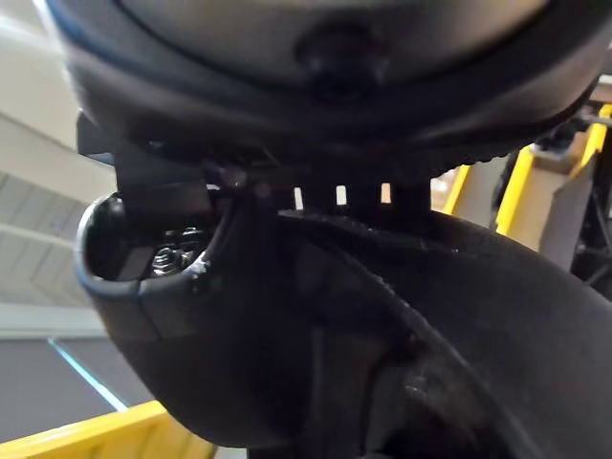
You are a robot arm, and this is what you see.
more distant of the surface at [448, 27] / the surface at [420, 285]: the surface at [420, 285]
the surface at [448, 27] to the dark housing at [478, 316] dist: 5.4 cm
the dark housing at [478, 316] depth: 6.0 cm
